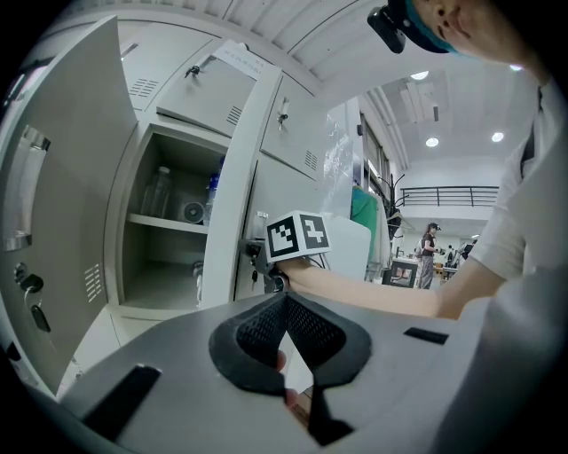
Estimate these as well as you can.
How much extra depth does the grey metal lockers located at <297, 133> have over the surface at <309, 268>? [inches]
9.0
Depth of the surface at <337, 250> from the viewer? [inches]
20.6
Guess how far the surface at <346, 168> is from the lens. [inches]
31.9
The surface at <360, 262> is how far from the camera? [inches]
27.3
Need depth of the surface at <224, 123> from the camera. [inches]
11.1
